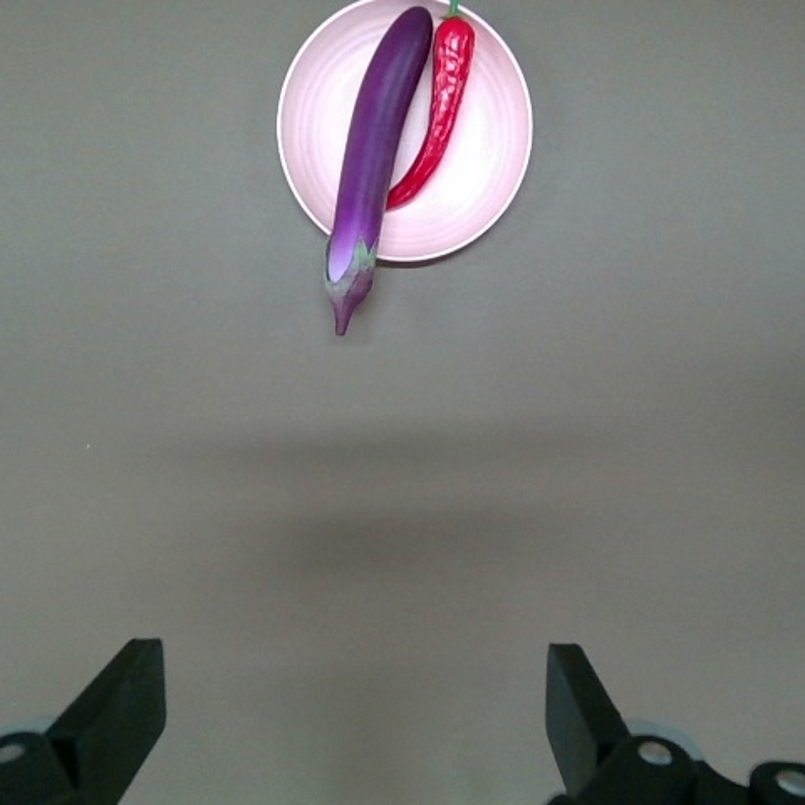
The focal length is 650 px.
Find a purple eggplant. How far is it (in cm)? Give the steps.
Pixel: (391, 76)
Opposite edges: (342, 161), (391, 173)
Span in pixels = sqrt((391 - 342)^2 + (173 - 161)^2) = 50 px
Real span: about 3.7 cm
Distance = focal length * real span / span in pixels = 650 * 3.7 / 50 = 48.1 cm
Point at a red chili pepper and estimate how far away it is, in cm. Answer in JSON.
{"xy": [455, 37], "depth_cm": 47.8}
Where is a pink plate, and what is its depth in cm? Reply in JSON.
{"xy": [470, 192], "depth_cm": 52.5}
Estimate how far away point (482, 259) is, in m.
0.54
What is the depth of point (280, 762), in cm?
61.1
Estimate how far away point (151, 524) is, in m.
0.57
